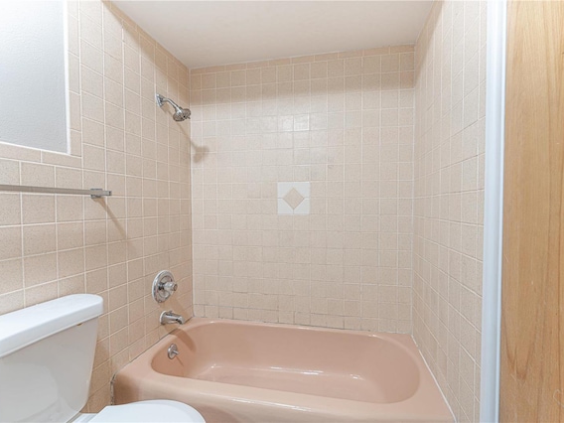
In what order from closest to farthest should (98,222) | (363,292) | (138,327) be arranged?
(98,222) < (138,327) < (363,292)

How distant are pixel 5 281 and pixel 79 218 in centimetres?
32

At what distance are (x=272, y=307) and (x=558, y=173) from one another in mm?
1648

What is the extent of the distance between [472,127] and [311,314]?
1.42 meters

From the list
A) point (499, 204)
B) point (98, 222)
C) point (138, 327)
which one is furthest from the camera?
point (138, 327)

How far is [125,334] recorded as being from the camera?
137 centimetres

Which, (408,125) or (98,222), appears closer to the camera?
(98,222)

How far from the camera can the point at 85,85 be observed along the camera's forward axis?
118 cm

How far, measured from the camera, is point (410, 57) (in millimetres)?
1598

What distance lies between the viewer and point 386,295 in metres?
1.68

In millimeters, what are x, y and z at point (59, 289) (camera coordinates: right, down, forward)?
(-839, 295, 1063)

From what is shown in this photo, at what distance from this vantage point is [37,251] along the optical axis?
992 mm

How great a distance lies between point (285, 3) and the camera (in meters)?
1.28

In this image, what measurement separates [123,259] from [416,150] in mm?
1700

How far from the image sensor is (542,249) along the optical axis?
0.59m

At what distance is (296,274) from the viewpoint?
1821mm

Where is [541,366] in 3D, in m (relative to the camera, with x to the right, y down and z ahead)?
(0.59, 0.35, 0.58)

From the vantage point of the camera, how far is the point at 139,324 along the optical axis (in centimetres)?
146

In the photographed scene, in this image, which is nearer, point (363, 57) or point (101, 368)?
point (101, 368)

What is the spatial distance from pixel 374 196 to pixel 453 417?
1120 millimetres

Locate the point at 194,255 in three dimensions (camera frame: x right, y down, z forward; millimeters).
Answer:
(-631, 321, 1990)

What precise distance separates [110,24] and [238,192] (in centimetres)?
108

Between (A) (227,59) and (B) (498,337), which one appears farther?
(A) (227,59)
